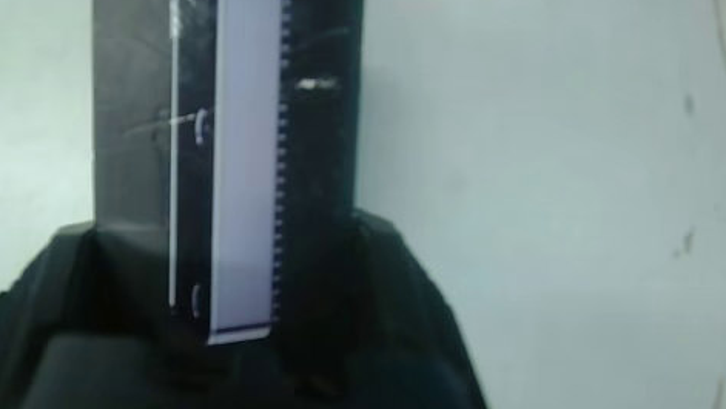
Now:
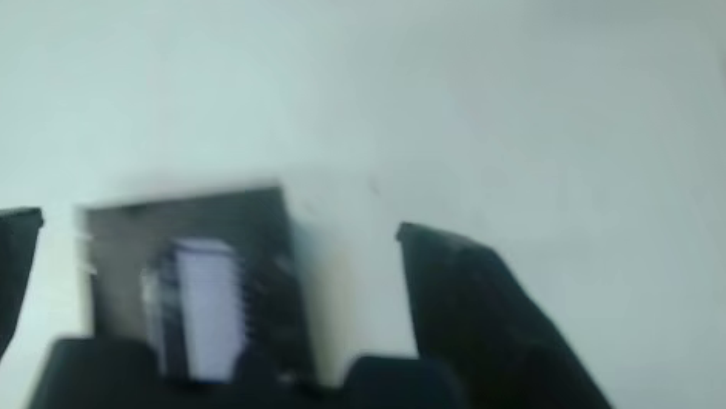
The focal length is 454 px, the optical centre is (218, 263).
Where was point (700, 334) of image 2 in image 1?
[627, 105]
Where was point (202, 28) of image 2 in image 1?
out of view
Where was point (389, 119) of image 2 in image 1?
out of view
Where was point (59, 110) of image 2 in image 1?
out of view
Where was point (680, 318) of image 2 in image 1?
[615, 89]
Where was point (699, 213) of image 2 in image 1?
[655, 16]
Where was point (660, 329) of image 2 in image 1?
[597, 93]
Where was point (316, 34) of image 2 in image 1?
out of view
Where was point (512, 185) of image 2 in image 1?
out of view
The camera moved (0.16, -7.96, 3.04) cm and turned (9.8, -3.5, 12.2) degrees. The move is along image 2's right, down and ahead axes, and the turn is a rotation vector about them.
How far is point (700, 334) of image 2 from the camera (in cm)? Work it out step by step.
In image 1: (627, 105)
Lens distortion: too large to triangulate
Depth ≈ 12.8 cm
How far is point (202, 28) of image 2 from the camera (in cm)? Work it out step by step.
In image 1: out of view, so can't triangulate
Depth ≈ 16.8 cm
